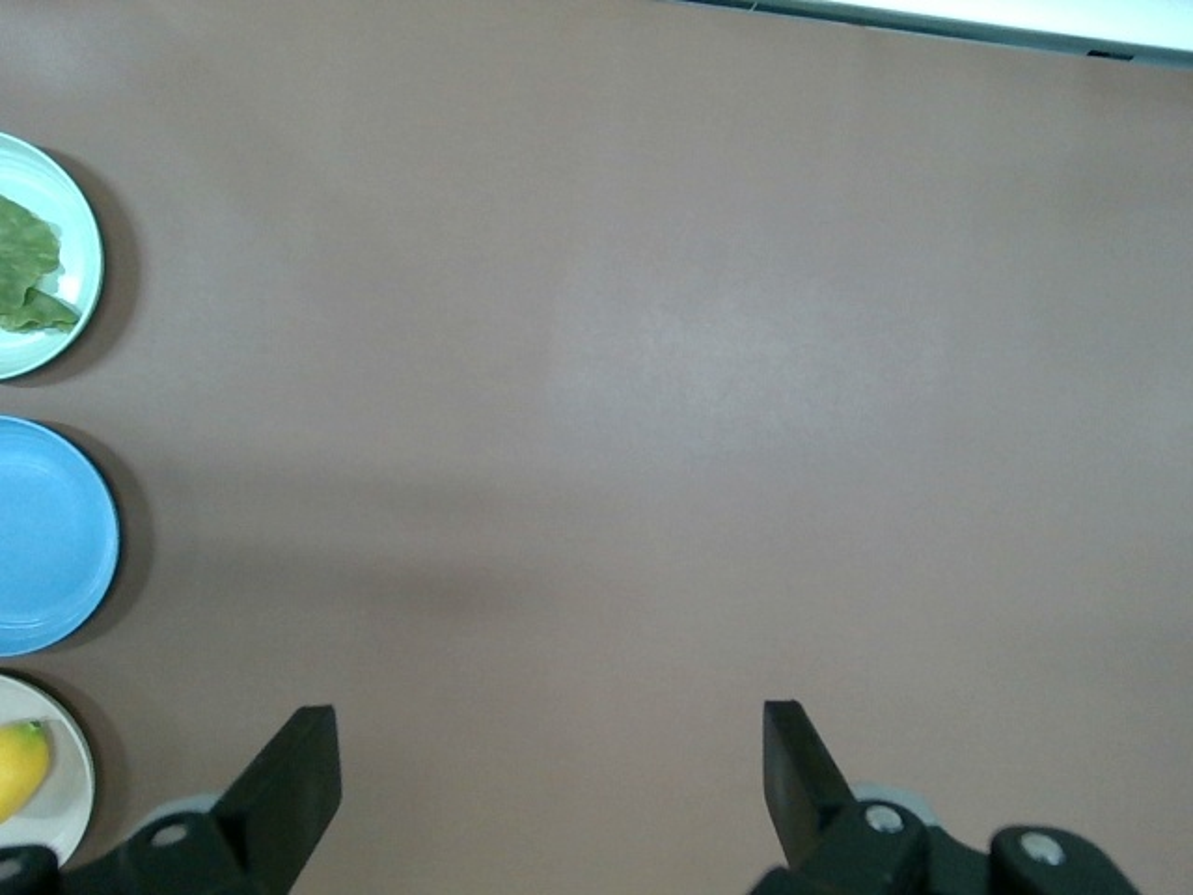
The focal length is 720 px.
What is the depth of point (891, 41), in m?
0.60
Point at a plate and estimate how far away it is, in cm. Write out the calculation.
Pixel: (60, 530)
Opposite edges: (59, 437), (59, 638)
Span in the image = 638 - 437 = 201 px
Real span ≈ 16.5 cm
Depth = focal length * real span / span in the image = 720 * 16.5 / 201 = 59.1 cm
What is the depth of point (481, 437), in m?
0.61
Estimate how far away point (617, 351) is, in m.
0.61
